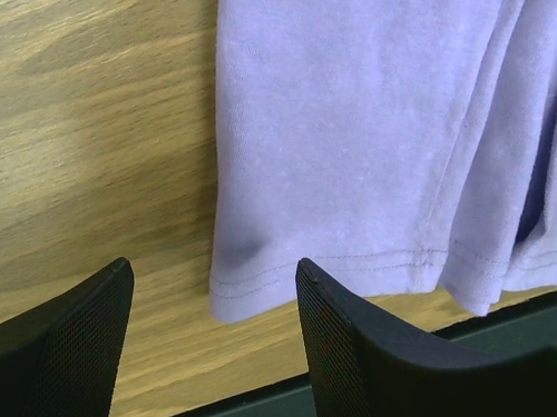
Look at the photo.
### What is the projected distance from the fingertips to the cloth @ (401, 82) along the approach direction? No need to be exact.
52 mm

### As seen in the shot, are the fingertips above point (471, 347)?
yes

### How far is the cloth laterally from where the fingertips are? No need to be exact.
right: 67 mm

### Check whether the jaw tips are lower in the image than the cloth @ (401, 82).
yes

